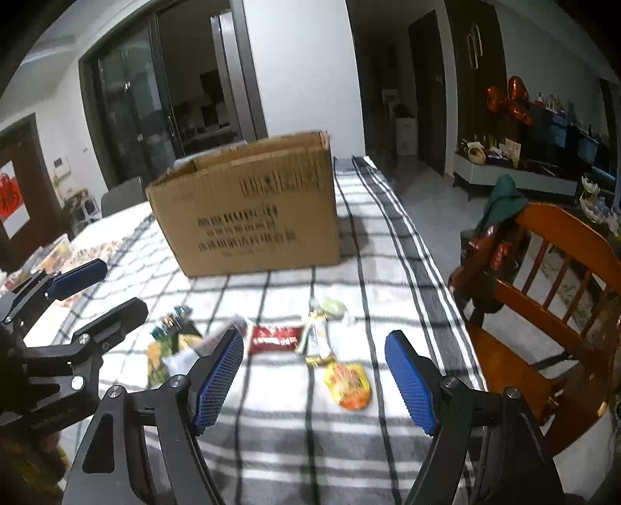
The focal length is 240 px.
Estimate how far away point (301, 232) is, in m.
0.273
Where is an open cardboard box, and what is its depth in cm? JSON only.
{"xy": [248, 209], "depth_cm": 25.5}
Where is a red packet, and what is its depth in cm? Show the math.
Pixel: (274, 339)
Edge pixels: (277, 326), (277, 352)
Apparent size = 352 - 326 = 26 px
Real size ≈ 2.5 cm
Distance = focal length · real size / apparent size = 240 · 2.5 / 26 = 23.1 cm
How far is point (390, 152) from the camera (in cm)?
306.6
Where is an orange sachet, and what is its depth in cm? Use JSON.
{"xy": [348, 385], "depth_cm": 17.1}
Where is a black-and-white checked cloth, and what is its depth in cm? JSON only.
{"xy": [392, 248], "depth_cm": 32.1}
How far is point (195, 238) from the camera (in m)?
0.282
